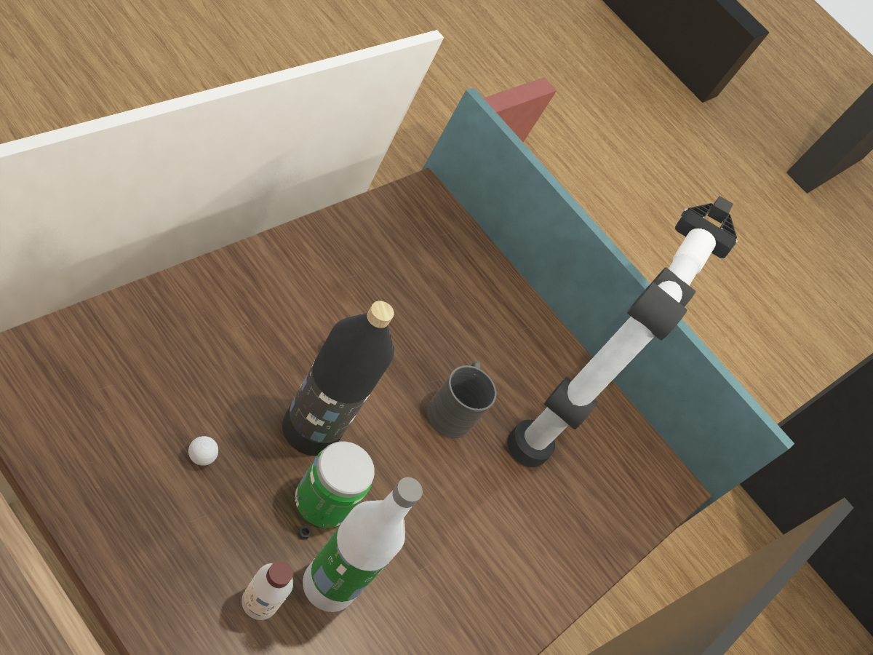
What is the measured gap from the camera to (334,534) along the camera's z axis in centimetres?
122.8

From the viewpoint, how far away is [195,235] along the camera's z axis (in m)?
1.737

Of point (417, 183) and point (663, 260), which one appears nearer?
point (417, 183)

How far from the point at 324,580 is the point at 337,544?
81mm

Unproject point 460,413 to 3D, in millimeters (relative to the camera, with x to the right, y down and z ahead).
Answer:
(37, 129, 1489)

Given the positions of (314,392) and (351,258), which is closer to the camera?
(314,392)

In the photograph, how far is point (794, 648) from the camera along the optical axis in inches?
108.48

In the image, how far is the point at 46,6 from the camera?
302.0 cm

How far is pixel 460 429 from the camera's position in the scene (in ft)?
5.004

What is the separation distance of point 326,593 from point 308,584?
1.56 inches

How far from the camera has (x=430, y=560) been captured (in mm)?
1411

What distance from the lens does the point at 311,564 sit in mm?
1306

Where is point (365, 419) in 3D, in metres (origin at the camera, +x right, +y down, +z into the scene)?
(-0.108, 0.140, 1.503)

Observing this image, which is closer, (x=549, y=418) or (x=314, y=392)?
(x=314, y=392)

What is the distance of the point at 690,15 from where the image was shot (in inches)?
160.06

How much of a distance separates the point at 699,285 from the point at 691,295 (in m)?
2.044

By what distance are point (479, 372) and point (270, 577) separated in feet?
1.595
